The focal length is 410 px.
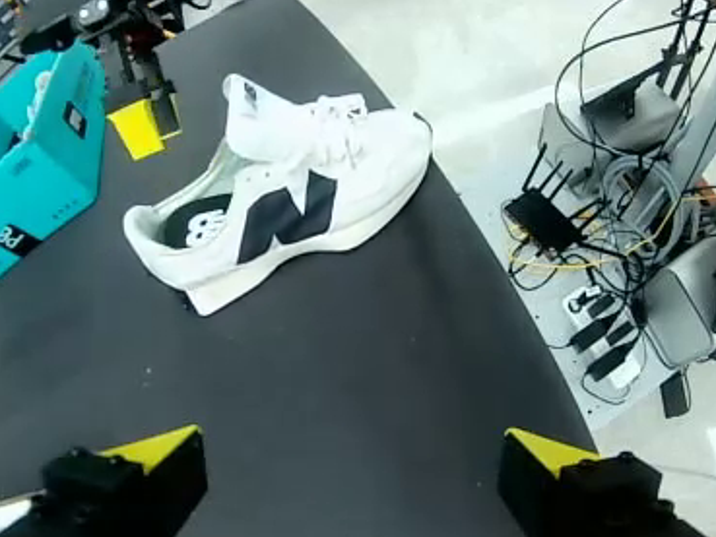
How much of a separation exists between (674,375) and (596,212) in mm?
498

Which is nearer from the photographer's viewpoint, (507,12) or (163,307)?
(163,307)

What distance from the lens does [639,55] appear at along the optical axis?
146.6cm

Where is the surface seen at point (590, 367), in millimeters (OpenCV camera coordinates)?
(545, 222, 823)

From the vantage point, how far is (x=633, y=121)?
88.1 centimetres

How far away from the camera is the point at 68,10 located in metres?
0.18

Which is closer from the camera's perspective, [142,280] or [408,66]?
[142,280]

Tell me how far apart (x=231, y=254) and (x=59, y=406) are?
305 mm

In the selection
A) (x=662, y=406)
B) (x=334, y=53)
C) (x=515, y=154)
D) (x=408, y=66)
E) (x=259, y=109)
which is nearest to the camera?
(x=259, y=109)

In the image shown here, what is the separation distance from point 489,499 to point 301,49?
0.61 metres

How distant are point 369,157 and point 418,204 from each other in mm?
68

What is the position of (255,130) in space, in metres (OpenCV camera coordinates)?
(-0.076, -0.104, 0.289)

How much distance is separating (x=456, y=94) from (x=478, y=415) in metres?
1.48

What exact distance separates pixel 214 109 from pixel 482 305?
0.44 m

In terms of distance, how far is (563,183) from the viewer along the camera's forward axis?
1010mm

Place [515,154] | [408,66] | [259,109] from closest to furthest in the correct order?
[259,109], [515,154], [408,66]

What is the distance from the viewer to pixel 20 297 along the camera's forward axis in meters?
0.47

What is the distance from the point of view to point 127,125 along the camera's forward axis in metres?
0.22

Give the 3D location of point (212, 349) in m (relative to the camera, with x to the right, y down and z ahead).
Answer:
(-0.137, 0.076, 0.363)

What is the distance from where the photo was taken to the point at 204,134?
0.50 metres

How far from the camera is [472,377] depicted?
0.31 metres

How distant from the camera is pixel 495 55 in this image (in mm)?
1573

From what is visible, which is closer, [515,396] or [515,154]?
[515,396]
